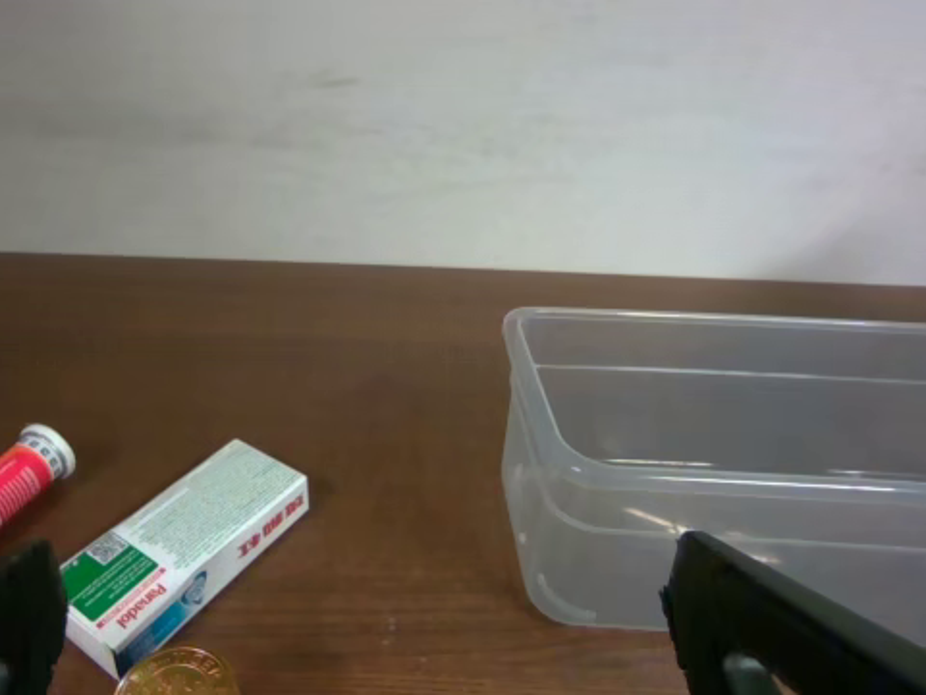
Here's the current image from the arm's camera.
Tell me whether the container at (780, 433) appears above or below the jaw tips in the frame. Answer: Above.
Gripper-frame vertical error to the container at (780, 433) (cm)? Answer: Down 13.3cm.
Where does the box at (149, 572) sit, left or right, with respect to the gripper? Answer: Left.
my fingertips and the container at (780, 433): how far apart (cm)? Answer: About 36.2cm.
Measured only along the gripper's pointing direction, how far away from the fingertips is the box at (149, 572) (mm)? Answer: About 127mm.
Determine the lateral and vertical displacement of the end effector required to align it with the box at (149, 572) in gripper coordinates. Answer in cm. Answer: Left 9.5cm, down 13.1cm.
